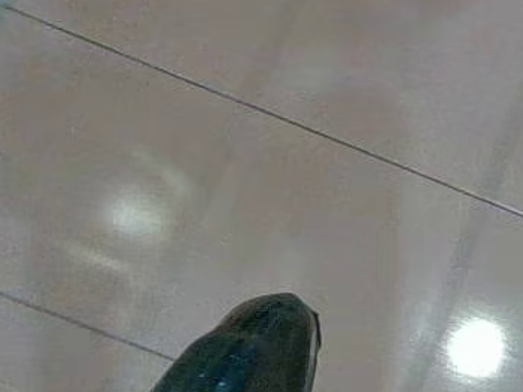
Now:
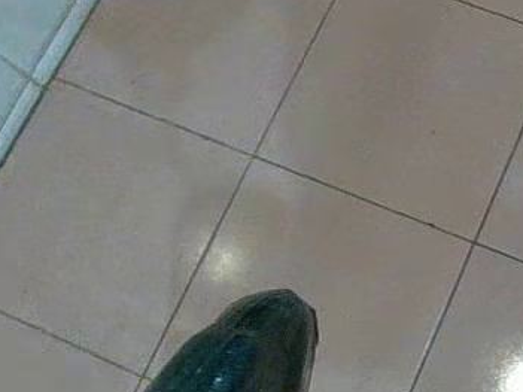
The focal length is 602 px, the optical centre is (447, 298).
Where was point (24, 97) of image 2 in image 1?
out of view
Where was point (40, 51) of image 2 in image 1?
out of view
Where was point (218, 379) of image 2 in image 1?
on the gripper
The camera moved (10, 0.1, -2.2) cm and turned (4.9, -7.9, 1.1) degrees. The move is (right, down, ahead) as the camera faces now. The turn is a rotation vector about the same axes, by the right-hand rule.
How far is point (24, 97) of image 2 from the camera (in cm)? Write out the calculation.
In image 1: out of view, so can't triangulate
Depth ≈ 77.7 cm
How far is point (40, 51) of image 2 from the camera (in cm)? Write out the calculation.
In image 1: out of view, so can't triangulate
Depth ≈ 78.2 cm
